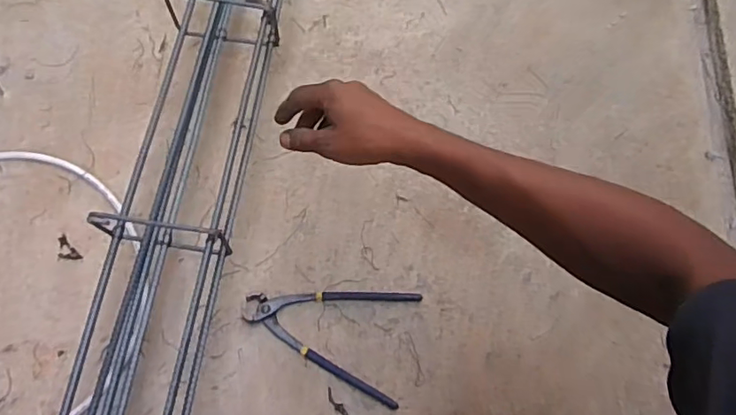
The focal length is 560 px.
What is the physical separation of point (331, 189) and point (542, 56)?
406mm

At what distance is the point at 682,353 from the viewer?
1.092ft

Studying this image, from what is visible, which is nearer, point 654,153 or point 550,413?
point 550,413

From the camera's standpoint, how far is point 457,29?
89.6 cm

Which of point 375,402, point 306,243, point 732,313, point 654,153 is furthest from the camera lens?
point 654,153

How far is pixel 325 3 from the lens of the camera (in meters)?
0.90

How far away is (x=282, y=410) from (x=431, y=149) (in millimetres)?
366

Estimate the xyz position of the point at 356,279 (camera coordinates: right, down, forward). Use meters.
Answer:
(-0.015, 0.091, 0.709)

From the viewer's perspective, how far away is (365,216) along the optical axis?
2.463 feet

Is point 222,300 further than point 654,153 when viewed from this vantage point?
No

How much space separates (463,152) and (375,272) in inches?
11.76

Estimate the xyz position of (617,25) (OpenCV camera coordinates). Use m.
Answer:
(0.401, -0.293, 0.920)

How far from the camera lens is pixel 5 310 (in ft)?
2.19

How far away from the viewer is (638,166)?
0.81 metres

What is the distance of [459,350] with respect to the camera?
68.4 centimetres

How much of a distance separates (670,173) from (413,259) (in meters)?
0.39

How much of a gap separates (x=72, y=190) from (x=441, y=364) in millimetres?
527

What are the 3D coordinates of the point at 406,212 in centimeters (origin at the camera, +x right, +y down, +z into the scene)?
(5.2, 0.7, 76.1)

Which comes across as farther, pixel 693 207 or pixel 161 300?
pixel 693 207

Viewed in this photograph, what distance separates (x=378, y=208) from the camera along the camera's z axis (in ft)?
2.48

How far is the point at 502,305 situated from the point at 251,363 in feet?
1.04

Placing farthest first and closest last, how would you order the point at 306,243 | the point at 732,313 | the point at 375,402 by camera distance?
the point at 306,243 > the point at 375,402 > the point at 732,313

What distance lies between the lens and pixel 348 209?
751 millimetres
